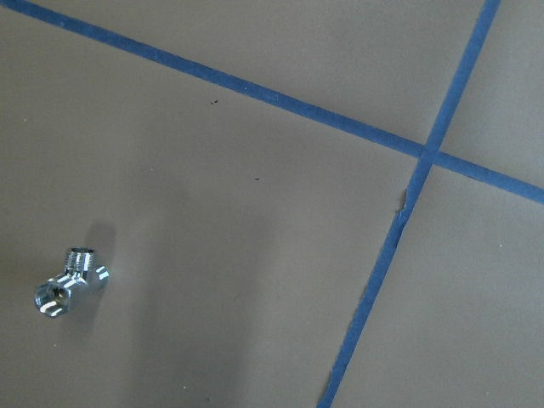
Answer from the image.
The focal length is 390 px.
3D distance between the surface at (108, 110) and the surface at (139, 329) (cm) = 17.0
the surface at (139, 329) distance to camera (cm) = 30.8
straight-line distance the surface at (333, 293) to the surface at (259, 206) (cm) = 8.6
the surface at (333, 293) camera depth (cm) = 29.5
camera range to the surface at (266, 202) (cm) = 29.3
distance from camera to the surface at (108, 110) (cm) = 29.6
